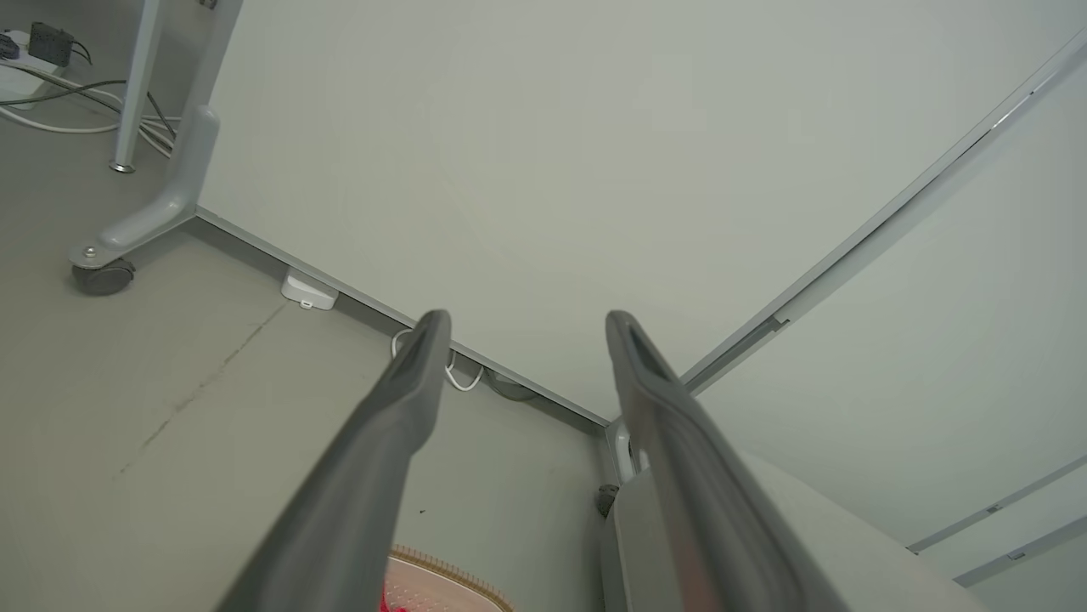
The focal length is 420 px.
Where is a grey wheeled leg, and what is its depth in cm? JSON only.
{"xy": [96, 253], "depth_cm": 52.3}
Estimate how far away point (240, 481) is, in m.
0.502
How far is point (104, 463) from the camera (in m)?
0.429
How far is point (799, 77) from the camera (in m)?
0.589
